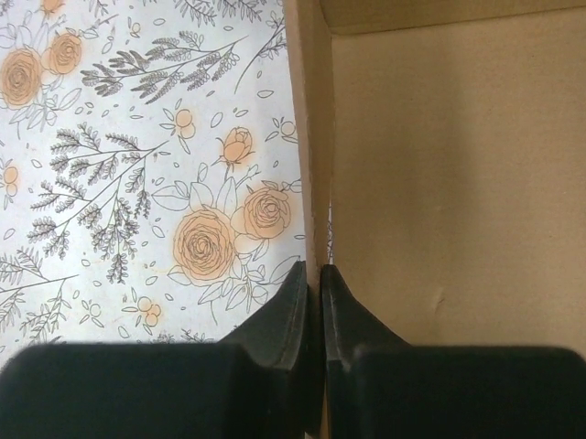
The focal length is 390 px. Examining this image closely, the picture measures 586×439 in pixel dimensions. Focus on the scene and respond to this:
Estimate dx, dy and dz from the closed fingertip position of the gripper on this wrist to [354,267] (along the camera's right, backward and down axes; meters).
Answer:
(0.017, -0.018, 0.000)

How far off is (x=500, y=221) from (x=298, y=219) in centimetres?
9.2

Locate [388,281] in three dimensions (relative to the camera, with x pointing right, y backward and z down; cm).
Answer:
(4.1, -16.3, 2.6)

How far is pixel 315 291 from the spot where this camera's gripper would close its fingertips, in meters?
0.03

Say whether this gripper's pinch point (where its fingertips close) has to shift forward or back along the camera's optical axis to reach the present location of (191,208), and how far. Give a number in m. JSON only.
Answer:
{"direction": "forward", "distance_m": 0.072}

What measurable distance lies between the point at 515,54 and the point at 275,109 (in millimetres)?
112

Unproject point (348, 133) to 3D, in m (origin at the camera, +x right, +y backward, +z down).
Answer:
(0.024, -0.164, -0.036)

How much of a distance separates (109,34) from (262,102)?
11.7cm

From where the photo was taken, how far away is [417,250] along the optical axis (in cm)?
15.8

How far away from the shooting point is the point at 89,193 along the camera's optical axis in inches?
9.82

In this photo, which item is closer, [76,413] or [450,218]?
[76,413]

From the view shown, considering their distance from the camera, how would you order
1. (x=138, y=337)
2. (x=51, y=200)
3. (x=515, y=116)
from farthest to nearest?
1. (x=51, y=200)
2. (x=138, y=337)
3. (x=515, y=116)

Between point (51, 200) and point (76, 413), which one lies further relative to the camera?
point (51, 200)

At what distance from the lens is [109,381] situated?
33 mm

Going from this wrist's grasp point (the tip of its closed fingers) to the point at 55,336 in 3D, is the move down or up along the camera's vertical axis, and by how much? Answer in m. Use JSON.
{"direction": "down", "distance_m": 0.053}

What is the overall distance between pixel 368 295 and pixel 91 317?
17.4 cm

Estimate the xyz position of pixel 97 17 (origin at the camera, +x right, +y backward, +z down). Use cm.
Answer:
(-12.1, -25.4, -12.5)

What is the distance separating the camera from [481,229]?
5.89 inches

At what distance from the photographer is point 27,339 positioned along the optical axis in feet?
0.87

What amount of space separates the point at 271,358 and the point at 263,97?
0.17 m

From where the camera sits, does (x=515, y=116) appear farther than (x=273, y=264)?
No

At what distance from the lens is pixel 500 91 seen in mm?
147

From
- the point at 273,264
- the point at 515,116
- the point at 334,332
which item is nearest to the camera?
the point at 334,332

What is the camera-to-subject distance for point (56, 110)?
26.3 cm

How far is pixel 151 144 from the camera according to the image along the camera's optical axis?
0.765 feet

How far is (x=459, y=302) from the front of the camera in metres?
0.15

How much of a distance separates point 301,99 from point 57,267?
8.42 inches
